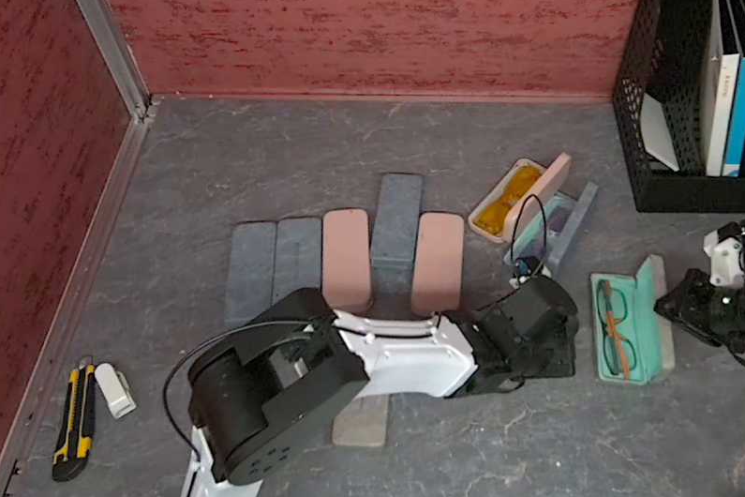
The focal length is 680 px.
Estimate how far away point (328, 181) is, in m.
1.118
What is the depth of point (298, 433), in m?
0.487
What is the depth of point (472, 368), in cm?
64.8
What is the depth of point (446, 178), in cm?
112.1
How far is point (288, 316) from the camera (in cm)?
52.7
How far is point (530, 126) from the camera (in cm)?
120.7
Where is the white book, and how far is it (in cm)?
(720, 82), 90.1 cm
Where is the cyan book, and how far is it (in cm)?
(742, 133), 96.8 cm
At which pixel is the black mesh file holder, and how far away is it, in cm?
(658, 100), 121.8 cm
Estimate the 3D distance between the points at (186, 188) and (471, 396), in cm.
64.6
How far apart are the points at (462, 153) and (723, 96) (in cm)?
42.6
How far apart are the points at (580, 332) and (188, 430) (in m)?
0.535
